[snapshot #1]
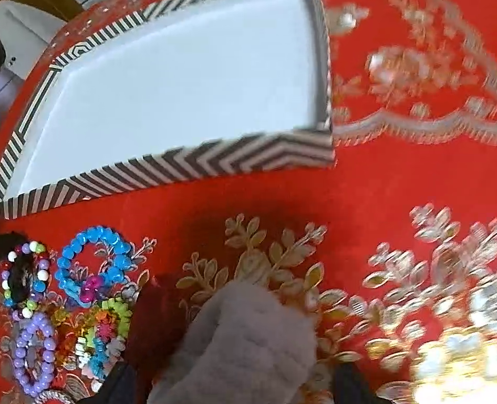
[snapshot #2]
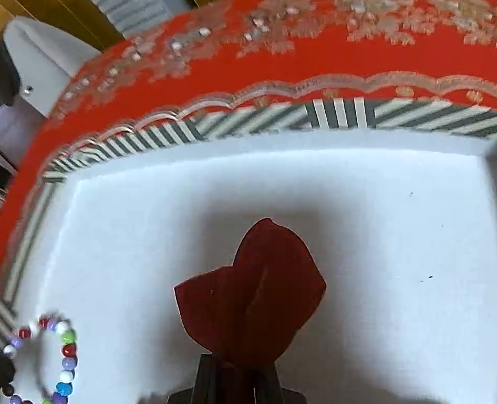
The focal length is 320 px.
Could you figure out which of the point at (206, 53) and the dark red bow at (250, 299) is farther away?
the point at (206, 53)
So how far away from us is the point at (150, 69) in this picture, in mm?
346 mm
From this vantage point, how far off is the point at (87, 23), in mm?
832 mm
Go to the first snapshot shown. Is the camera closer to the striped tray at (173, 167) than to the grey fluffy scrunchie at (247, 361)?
no
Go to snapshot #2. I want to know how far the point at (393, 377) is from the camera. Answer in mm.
112 mm
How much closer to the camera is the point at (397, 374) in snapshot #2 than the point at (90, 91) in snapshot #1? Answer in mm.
211 mm
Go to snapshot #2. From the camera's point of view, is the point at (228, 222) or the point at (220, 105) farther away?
the point at (220, 105)
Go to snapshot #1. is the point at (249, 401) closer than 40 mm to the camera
no
